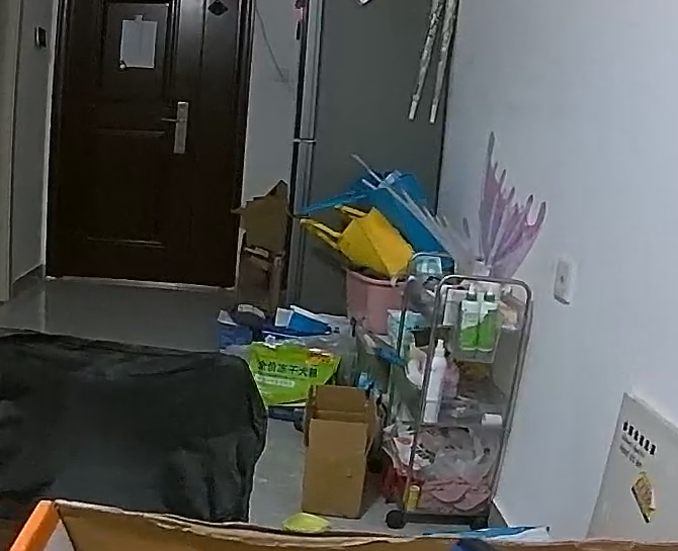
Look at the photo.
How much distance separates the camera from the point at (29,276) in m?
~4.42 m
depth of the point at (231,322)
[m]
~3.16 m
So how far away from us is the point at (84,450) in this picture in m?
~1.06 m
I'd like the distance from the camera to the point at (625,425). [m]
~1.34 m
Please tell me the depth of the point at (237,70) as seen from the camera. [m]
~4.47 m
